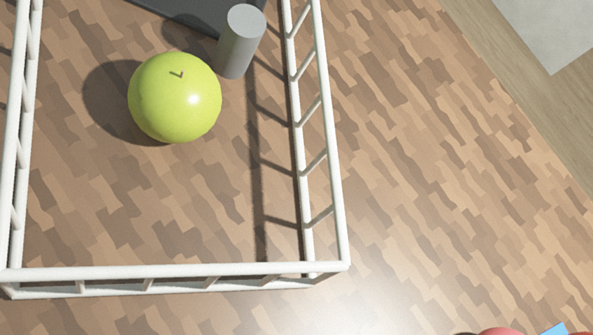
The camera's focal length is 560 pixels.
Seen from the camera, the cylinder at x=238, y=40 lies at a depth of four hundred eighty-four millimetres.
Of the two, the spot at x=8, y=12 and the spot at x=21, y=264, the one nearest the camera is the spot at x=21, y=264.
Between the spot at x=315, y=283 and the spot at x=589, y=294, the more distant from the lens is the spot at x=589, y=294.
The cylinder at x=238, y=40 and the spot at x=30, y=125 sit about one hundred eighty-five millimetres from each other.
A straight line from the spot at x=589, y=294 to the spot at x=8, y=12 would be six hundred twenty-seven millimetres long.
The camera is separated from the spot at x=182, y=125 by four hundred fifty-two millimetres.
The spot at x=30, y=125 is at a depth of four hundred fifty-eight millimetres.
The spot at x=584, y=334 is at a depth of five hundred nine millimetres.
